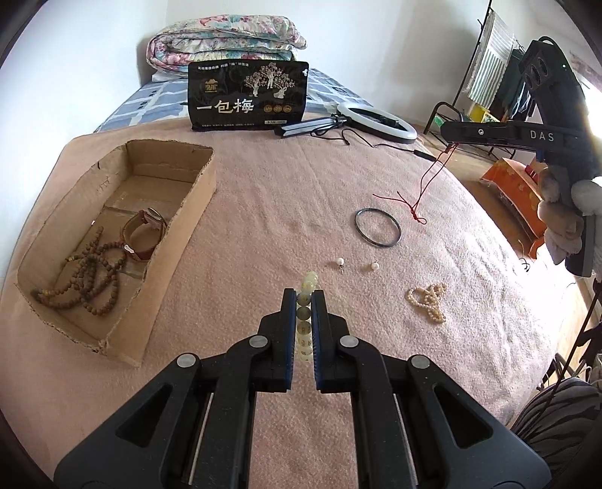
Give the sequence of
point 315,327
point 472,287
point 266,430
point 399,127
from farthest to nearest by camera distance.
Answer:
1. point 399,127
2. point 472,287
3. point 266,430
4. point 315,327

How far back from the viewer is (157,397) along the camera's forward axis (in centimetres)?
4.8

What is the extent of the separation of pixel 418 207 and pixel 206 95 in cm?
44.5

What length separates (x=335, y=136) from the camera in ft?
1.588

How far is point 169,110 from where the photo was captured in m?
0.495

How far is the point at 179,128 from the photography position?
408mm

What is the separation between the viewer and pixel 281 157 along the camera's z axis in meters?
0.385

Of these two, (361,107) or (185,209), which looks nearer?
(185,209)

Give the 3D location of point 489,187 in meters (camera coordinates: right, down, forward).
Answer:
(1.427, -0.380, 1.310)

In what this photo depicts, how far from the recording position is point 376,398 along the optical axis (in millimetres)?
52

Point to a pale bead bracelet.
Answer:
(307, 286)

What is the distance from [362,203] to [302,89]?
270mm

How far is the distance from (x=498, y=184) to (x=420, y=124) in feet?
3.408

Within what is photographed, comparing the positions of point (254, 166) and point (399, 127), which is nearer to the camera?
point (254, 166)

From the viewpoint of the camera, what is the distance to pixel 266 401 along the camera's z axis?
0.155 meters

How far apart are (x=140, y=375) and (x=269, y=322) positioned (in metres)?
0.161

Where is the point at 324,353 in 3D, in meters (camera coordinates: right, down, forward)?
(0.008, 0.042, 0.076)

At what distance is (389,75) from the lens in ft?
4.818

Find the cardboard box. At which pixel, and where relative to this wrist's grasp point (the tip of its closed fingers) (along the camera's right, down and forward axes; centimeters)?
(169, 241), offset (-11.5, -3.1, 4.8)

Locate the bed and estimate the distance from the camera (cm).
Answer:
(282, 196), 31.6 cm
